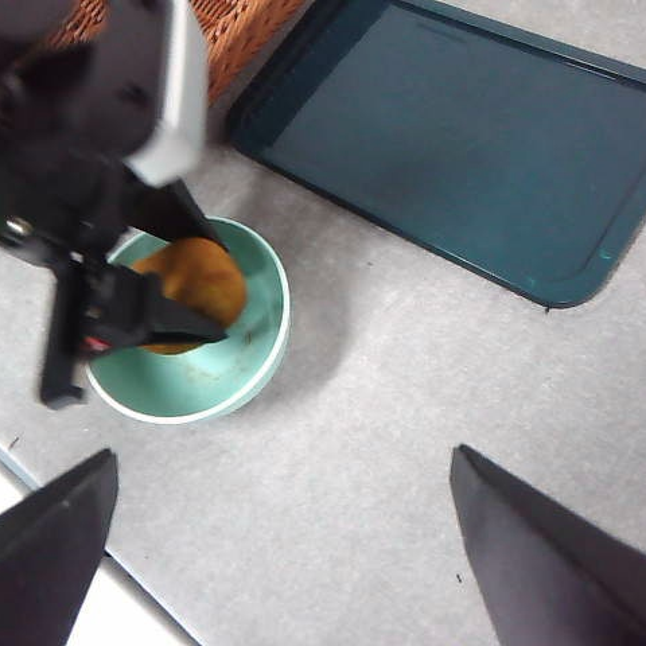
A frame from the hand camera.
Please give the three-axis offset from the jaws to the flat dark tray at <475, 133>. Reply in plain English. -> Estimate: 121 millimeters to the right, 43 millimeters up and 298 millimeters forward.
Suppose you drive the end effector forward by 500 millimeters. Would you still come up short of the bowl at <261, 337>? -> no
Sideways move to line up with the bowl at <261, 337>, please. Reply in plain English. -> For the bowl at <261, 337>: 14 millimeters to the left.
